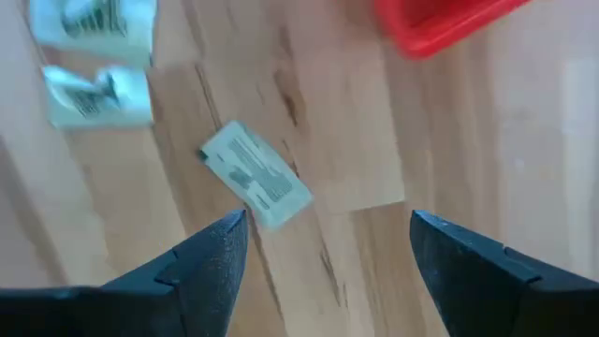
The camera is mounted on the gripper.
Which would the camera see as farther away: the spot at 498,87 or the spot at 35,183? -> the spot at 35,183
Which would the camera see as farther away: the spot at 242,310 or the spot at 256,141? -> the spot at 242,310
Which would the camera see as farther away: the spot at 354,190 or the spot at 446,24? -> the spot at 354,190
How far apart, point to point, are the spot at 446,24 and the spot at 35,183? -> 23.7 centimetres
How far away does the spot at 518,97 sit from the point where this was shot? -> 15.6 centimetres
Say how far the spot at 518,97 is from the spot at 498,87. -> 1.2 centimetres
